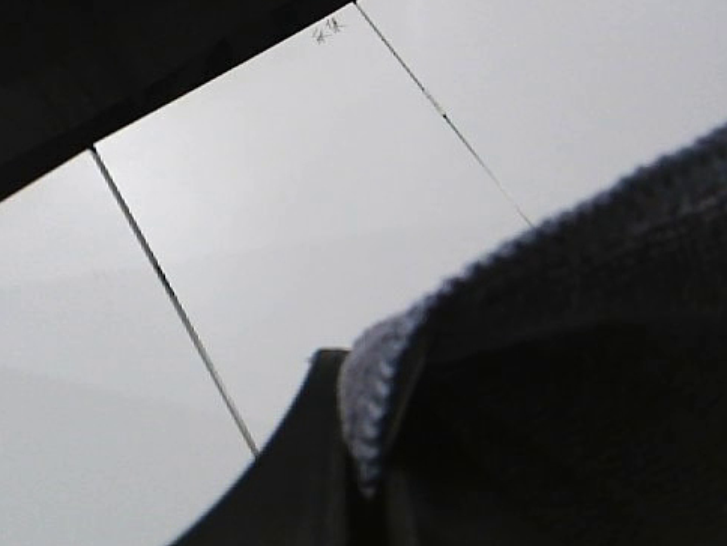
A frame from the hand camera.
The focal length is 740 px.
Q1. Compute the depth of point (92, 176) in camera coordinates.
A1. Seen from the camera, point (92, 176) lies at a depth of 0.927 m.

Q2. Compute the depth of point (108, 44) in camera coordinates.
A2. Seen from the camera, point (108, 44) lies at a depth of 2.802 m.

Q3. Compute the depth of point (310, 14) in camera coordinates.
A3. Seen from the camera, point (310, 14) lies at a depth of 2.972 m.

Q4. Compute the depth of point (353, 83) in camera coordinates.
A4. Seen from the camera, point (353, 83) lies at a depth of 0.935 m.

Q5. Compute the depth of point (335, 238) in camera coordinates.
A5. Seen from the camera, point (335, 238) lies at a depth of 0.869 m.

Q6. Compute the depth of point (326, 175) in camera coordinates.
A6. Seen from the camera, point (326, 175) lies at a depth of 0.895 m.

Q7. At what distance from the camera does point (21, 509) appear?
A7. From where the picture was taken, point (21, 509) is about 0.809 m away.

